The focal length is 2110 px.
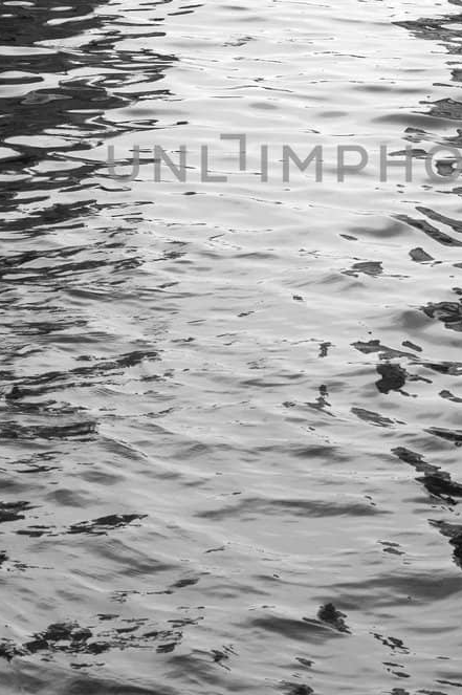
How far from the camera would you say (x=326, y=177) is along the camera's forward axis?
6.98 metres

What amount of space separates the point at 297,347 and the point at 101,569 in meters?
1.37

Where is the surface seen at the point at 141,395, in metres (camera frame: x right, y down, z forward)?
(-0.21, 0.11, 4.99)

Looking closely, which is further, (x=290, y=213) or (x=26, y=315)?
(x=290, y=213)

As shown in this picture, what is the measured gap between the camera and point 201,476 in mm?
4556

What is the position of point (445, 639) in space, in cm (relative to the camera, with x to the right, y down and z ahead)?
(39, 53, 389)

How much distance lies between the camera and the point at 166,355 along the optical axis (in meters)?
5.25

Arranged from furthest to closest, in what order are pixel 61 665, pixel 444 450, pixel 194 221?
1. pixel 194 221
2. pixel 444 450
3. pixel 61 665

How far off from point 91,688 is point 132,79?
4.94 metres

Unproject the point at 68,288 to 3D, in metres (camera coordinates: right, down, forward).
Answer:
(-0.43, -0.16, 5.70)

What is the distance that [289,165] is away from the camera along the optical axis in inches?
281

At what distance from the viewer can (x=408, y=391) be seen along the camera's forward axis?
5.09 meters

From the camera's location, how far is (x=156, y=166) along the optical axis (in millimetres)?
7021

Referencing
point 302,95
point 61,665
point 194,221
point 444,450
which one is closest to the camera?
point 61,665

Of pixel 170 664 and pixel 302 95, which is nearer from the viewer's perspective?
pixel 170 664

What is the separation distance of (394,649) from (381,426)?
1081mm

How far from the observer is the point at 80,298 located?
5.63 metres

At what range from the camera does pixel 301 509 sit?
4429mm

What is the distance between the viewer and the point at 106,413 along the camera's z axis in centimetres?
487

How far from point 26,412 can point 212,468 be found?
496mm

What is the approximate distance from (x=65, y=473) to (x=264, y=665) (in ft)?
2.94

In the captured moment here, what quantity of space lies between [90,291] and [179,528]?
1.50 meters

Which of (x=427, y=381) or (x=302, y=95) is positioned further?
(x=302, y=95)
